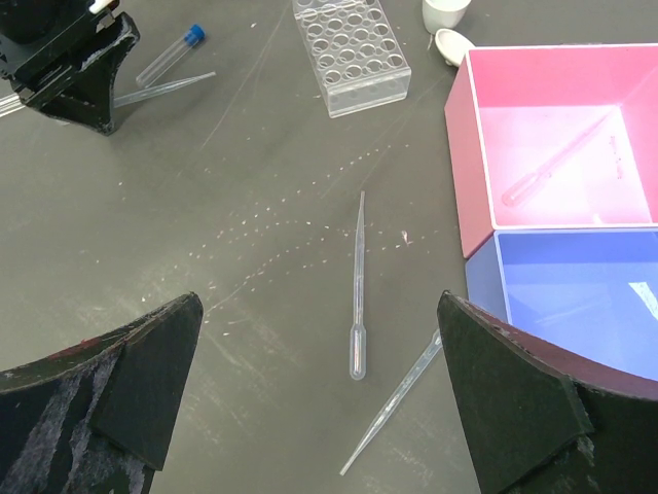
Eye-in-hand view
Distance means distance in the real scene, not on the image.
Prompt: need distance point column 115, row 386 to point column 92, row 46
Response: Approximately 297mm.

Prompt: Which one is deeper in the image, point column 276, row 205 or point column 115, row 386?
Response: Point column 276, row 205.

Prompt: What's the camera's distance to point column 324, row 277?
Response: Approximately 326mm.

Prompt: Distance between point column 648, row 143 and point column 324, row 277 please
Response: Approximately 293mm.

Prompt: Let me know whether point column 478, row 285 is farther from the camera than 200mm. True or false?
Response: True.

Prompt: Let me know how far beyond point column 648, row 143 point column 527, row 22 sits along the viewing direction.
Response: Approximately 71mm.

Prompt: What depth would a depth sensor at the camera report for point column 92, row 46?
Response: Approximately 291mm.

